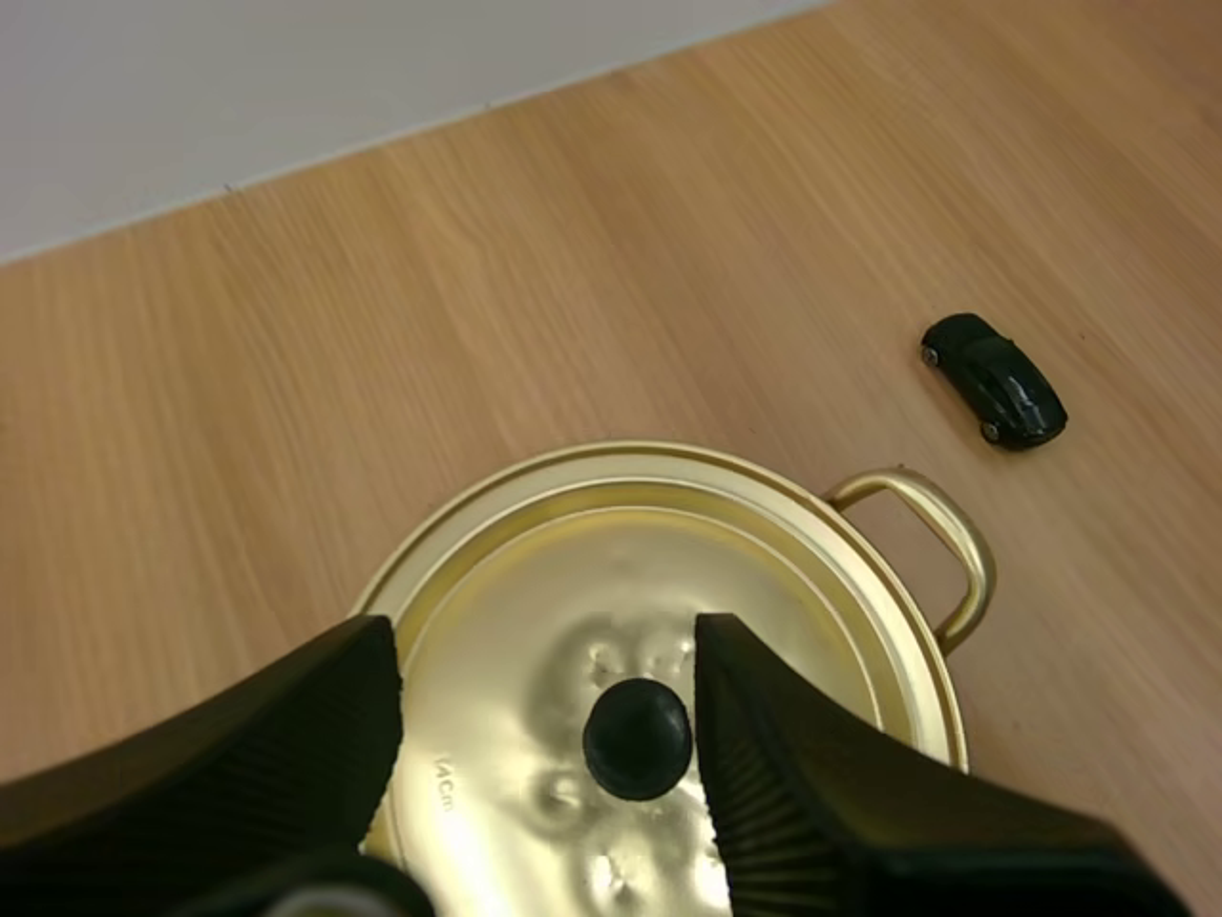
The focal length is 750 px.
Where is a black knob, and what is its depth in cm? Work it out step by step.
Position in the image: (638, 730)
Endpoints: (637, 679), (637, 799)
Size in the image = 799 − 679 = 120 px
Physical size ≈ 2.7 cm
Distance = focal length × physical size / size in the image = 750 × 2.7 / 120 = 16.9 cm
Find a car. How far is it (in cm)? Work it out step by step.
Position in the image: (1020, 411)
Endpoints: (945, 320), (1043, 442)
Size in the image = √((1043 − 945)² + (442 − 320)²) = 156 px
Physical size ≈ 6.5 cm
Distance = focal length × physical size / size in the image = 750 × 6.5 / 156 = 31.2 cm
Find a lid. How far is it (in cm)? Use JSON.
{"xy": [545, 600], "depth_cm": 21.4}
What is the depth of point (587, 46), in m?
0.389
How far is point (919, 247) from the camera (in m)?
0.356
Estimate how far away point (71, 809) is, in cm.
6.0
